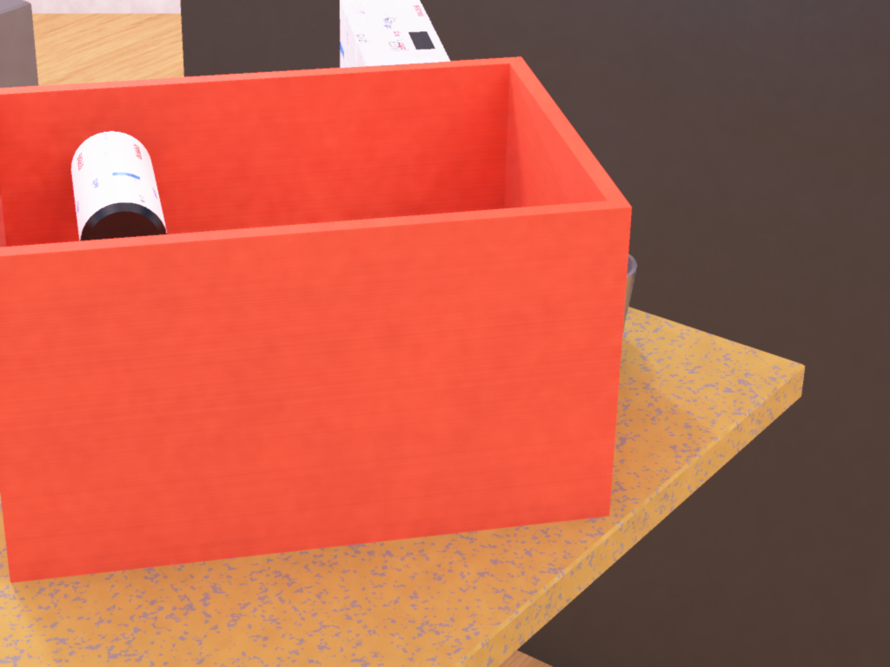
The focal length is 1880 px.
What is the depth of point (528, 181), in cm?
130.0
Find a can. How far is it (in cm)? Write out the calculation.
Position in the image: (116, 188)
Edge pixels: (74, 190), (154, 180)
Span in the image = sqrt((154 - 74)^2 + (190 - 180)^2) = 81 px
Physical span: about 5.1 cm
Distance from the camera = focal length * physical span / span in the image = 1880 * 5.1 / 81 = 118.4 cm
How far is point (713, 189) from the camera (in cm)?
179.4
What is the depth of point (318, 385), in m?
1.124
